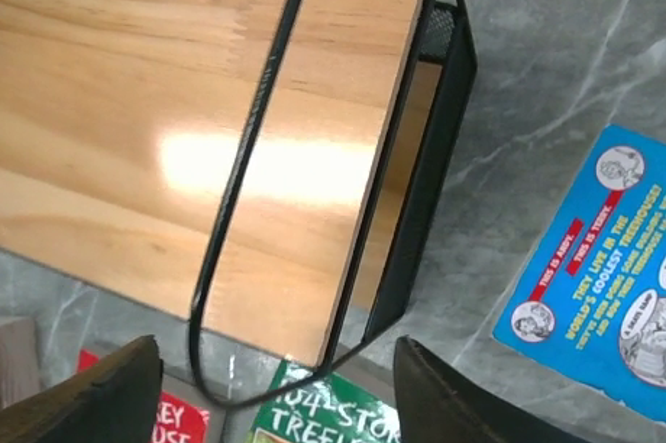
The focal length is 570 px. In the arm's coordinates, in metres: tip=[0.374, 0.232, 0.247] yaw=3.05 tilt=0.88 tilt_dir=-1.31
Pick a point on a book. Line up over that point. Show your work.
Book: at (629, 298)
Spot straight below the gripper: (350, 320)
Gap right in the image ≈ 0.108 m
Gap up in the image ≈ -0.001 m
Image right, in the arm's axes = (cos(yaw), sin(yaw)) = (cos(3.05), sin(3.05)) = (-0.996, 0.091)
Image up, in the arm's axes = (-sin(yaw), cos(yaw)) = (-0.091, -0.996)
Move = gap right × image right + gap up × image up = 0.108 × (-0.996, 0.091) + (-0.001) × (-0.091, -0.996) = (-0.107, 0.011) m
Target = tip + move = (0.374, 0.232) + (-0.107, 0.011) = (0.267, 0.243) m
Length of the move = √((-0.107)² + 0.011²) = 0.108 m
Lined up before moving (within 0.02 m)? 0.108 ≥ 0.02, so no
